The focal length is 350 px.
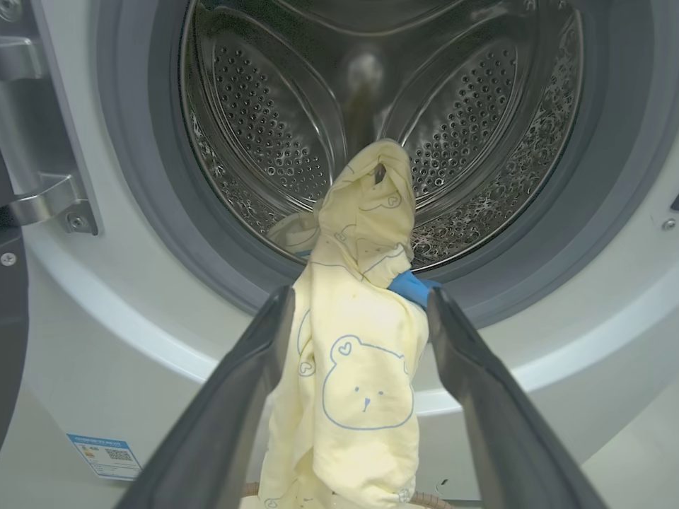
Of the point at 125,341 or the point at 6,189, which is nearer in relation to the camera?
the point at 6,189

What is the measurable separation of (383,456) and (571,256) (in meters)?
0.185

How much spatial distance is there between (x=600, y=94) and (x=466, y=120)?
0.333 metres

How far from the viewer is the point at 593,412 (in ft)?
1.046

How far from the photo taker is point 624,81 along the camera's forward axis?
0.197 metres

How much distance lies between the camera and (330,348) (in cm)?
23.0

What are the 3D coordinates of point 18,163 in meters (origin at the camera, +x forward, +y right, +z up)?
(0.200, -0.183, 0.052)

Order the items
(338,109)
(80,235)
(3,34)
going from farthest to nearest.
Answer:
1. (338,109)
2. (80,235)
3. (3,34)

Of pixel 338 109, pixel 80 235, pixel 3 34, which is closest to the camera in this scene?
pixel 3 34

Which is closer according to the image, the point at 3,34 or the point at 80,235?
the point at 3,34

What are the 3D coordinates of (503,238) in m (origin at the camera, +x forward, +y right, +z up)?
(0.301, 0.146, 0.014)

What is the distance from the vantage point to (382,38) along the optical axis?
0.469 metres

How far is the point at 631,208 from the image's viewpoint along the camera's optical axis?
0.213 metres

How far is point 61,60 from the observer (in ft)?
0.589

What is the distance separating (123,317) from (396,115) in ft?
1.484

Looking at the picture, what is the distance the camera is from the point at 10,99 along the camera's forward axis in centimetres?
18.9

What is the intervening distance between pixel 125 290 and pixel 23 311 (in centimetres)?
6.5

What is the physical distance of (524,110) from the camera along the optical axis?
0.514m

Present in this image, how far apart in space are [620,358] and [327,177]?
1.518 ft

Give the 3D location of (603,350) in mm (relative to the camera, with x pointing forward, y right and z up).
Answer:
(268, 213, -78)

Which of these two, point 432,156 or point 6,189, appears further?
point 432,156

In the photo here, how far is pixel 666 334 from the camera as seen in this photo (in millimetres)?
255

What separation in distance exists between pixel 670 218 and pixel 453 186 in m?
0.385
